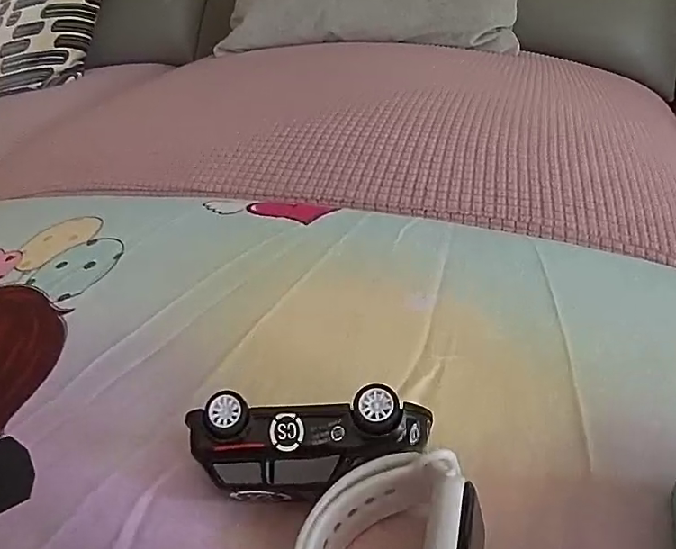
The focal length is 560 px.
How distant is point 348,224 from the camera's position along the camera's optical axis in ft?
0.98

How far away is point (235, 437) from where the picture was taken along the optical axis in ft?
0.50

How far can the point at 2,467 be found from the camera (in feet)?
0.40

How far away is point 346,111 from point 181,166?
0.463 feet

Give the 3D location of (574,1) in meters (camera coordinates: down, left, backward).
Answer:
(-0.421, -0.318, -0.687)

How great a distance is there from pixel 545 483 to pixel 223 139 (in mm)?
381

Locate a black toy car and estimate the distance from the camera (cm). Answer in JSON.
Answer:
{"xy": [310, 436], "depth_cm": 15.0}

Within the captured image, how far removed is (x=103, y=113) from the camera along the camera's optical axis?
59.9 cm

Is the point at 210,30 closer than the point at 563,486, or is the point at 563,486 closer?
the point at 563,486

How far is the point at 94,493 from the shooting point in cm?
16.8

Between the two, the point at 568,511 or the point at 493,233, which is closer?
the point at 568,511

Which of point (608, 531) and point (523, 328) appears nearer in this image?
point (608, 531)

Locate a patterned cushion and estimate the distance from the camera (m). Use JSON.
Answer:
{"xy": [39, 12], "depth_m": 0.853}

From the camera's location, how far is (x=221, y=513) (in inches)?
6.26

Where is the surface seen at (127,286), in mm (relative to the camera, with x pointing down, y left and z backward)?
(2, 106, -268)

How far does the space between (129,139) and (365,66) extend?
0.838ft

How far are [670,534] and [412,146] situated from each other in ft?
1.04

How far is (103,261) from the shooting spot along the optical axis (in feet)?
0.96

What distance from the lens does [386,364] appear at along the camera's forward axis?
0.670ft
